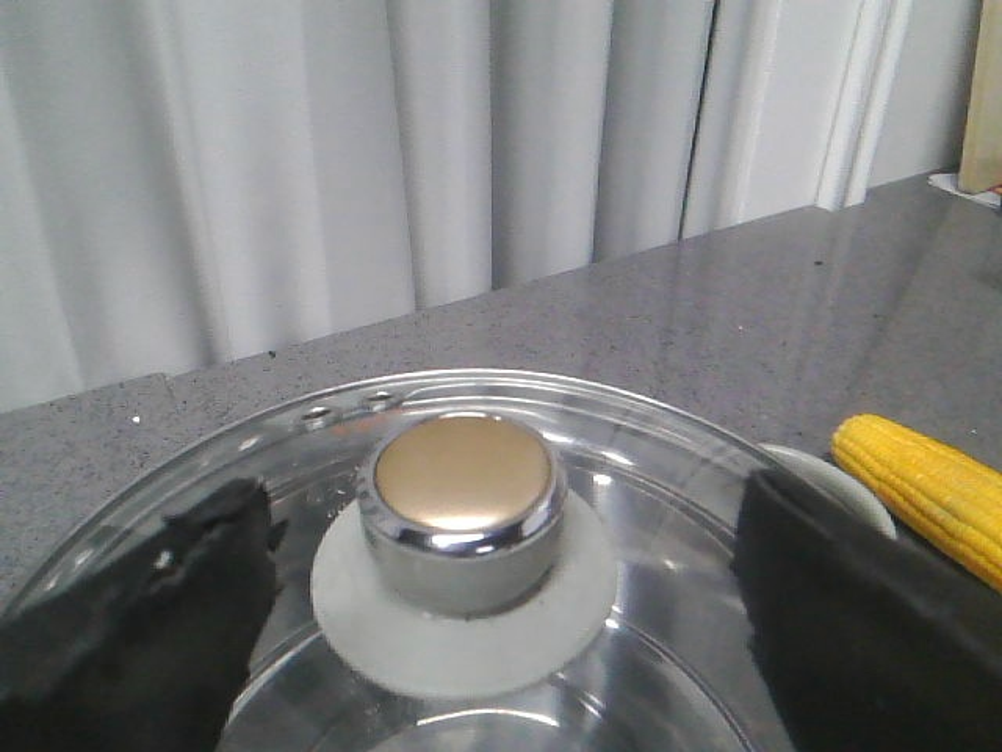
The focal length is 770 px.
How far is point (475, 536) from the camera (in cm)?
14.8
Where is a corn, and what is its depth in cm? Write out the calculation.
Position in the image: (947, 494)
Endpoints: (909, 523), (960, 452)
Span in pixels = sqrt((960 - 909)**2 + (523 - 452)**2) = 87 px
Actual span ~ 4.7 cm
Depth = focal length * actual span / span in pixels = 770 * 4.7 / 87 = 41.6 cm
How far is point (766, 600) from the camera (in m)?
0.101
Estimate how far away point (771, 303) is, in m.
0.657
